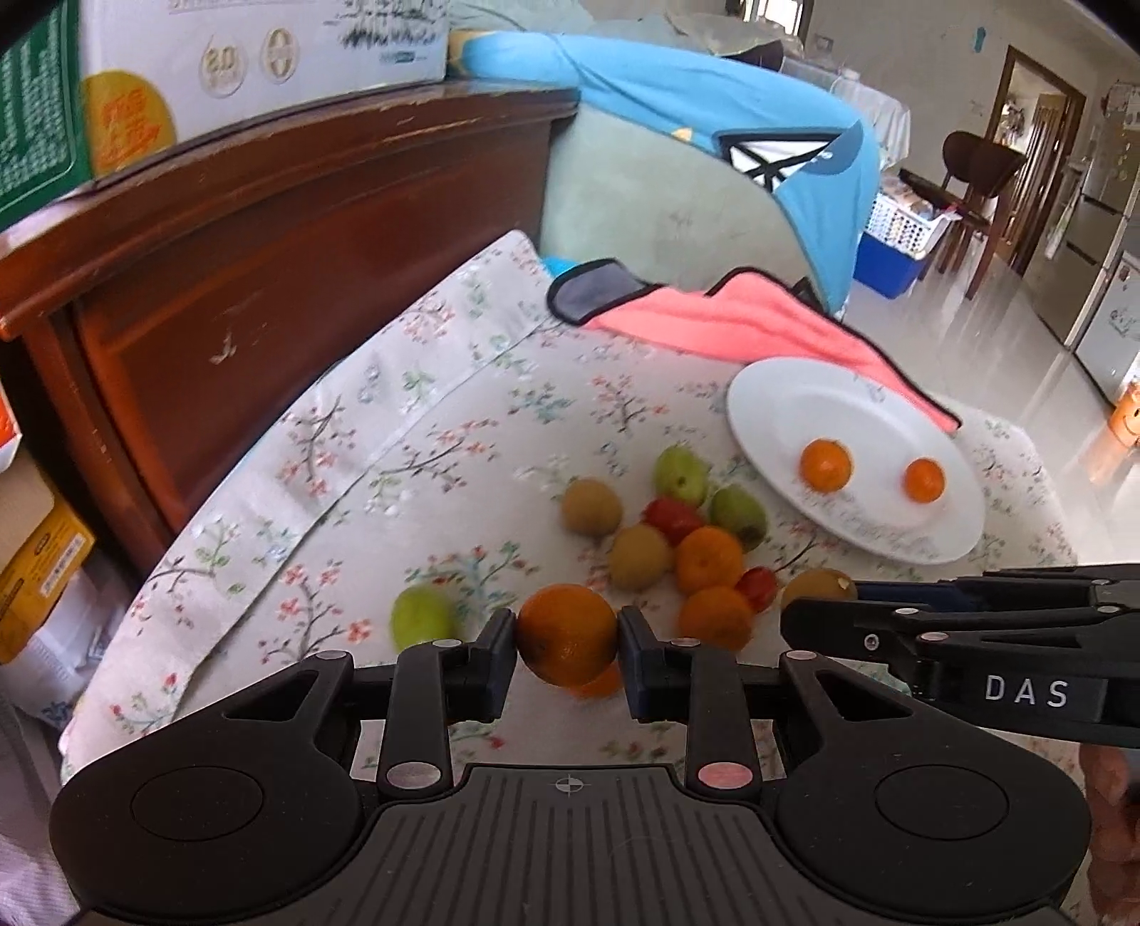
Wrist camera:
Prompt: open gripper how much for the yellowish fruit at x=639, y=554?
Response: Around 3.0 cm.

Prompt: What's the distance to the green fruit at x=734, y=509 from the camera position?
Response: Around 25.6 cm.

Prompt: From this vantage point, how far off is the yellowish fruit at x=639, y=554?
Response: Around 23.4 cm.

Prompt: distance from camera to the white plate?
Response: Around 36.1 cm.

